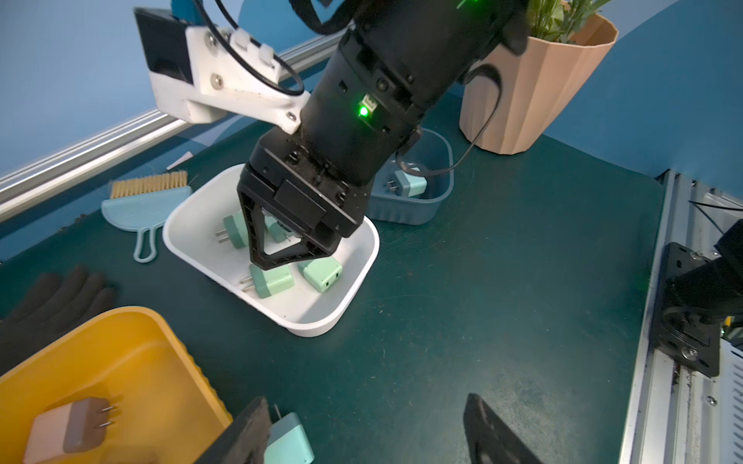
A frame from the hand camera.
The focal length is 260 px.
Q: Suppose a laser rangefinder on the camera measures both. Which reflection returns later, the light blue plug near 287,443 or the green light near 364,111?
A: the light blue plug
Q: Trimming the image upward from its lower edge, which of the light blue plug near 287,443 or the green light near 364,111 is the last to be trimmed off?
A: the green light
Q: If you read the image row by row starting at the bottom edge, which of the light blue plug near 287,443 or the green light near 364,111 comes up first?
A: the light blue plug
Q: When painting this scene from back to front, would the light blue plug near 287,443 be painted before the green light near 364,111?
A: yes
